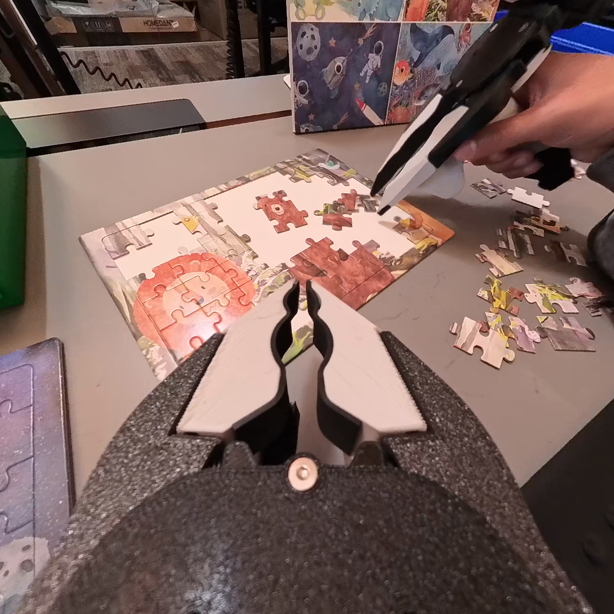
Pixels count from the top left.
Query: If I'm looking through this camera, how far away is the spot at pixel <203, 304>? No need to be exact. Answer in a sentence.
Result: Seen from the camera, the spot at pixel <203, 304> lies at a depth of 21 centimetres.
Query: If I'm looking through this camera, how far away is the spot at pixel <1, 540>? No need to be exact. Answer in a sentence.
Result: Seen from the camera, the spot at pixel <1, 540> lies at a depth of 12 centimetres.
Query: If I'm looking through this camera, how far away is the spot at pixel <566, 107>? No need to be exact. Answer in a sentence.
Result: Seen from the camera, the spot at pixel <566, 107> lies at a depth of 19 centimetres.
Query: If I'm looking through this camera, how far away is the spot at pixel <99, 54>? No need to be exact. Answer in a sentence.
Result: Seen from the camera, the spot at pixel <99, 54> lies at a depth of 243 centimetres.
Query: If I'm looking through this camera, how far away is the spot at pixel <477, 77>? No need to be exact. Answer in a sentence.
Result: Seen from the camera, the spot at pixel <477, 77> lies at a depth of 19 centimetres.
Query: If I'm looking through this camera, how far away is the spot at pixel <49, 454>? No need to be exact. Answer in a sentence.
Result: Seen from the camera, the spot at pixel <49, 454> lies at a depth of 14 centimetres.
